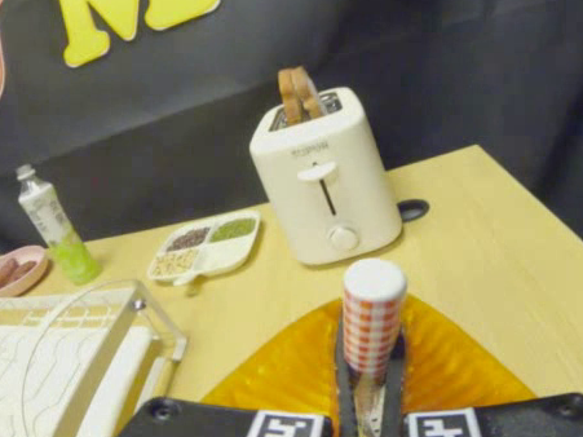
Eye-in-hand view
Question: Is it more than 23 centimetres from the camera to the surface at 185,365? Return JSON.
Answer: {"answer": true}

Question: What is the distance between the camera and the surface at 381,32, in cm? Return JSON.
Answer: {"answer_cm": 57.4}

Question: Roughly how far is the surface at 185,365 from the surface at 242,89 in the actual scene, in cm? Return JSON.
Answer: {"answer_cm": 49.0}

